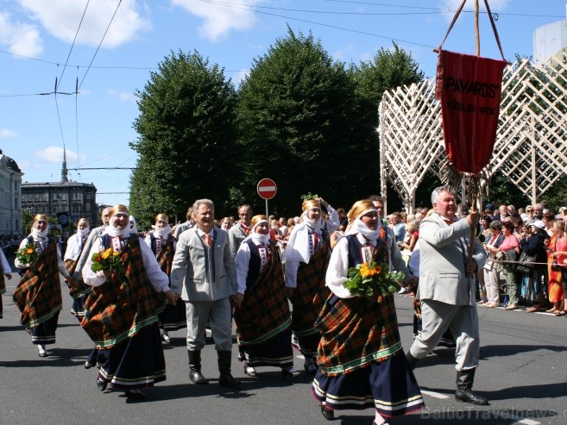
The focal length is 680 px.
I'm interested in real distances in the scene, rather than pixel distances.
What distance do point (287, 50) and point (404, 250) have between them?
23.1 metres

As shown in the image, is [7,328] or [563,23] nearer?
[7,328]

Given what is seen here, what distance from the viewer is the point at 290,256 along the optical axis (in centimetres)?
791

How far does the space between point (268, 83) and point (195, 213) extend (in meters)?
29.1

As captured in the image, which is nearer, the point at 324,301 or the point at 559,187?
the point at 324,301

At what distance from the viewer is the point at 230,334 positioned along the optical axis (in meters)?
7.47

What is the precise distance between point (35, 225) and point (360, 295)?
20.7ft

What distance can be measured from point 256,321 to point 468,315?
2487 mm

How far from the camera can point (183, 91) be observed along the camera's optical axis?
3324 cm

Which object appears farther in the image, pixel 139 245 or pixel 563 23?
pixel 563 23

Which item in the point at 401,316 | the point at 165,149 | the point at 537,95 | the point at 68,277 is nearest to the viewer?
the point at 68,277

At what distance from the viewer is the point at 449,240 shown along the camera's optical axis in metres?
6.09

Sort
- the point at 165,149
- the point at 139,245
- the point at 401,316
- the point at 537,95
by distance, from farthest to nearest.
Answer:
the point at 165,149 → the point at 537,95 → the point at 401,316 → the point at 139,245

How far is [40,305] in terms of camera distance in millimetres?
9678

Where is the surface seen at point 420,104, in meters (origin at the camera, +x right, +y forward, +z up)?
(5.86, 28.90, 4.60)

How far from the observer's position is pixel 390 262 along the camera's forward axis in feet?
21.4

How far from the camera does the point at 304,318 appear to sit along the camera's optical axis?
7.96 meters

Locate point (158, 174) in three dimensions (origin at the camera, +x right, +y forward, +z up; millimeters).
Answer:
(-6070, 33078, 1843)

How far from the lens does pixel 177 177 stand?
109 ft

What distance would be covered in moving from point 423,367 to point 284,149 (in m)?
28.0

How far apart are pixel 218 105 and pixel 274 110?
3.28m

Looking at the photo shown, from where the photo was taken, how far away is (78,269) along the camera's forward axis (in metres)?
7.73

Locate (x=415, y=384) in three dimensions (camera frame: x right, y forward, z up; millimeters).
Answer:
(1068, 5479, -1396)
